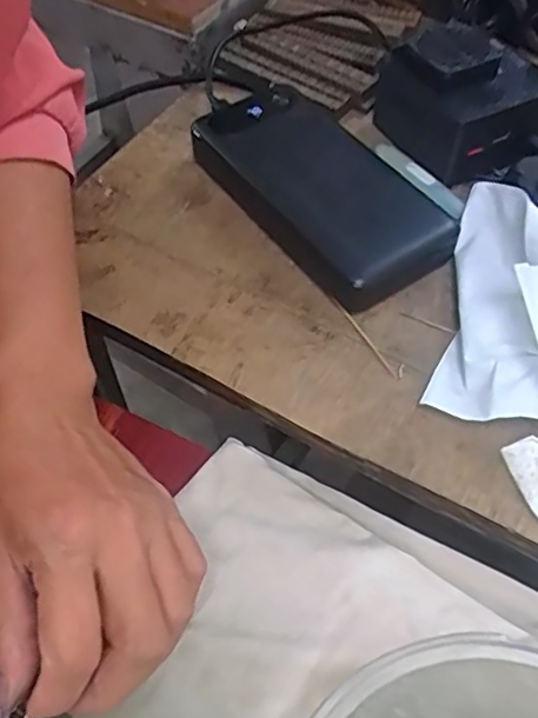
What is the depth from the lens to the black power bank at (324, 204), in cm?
37.2
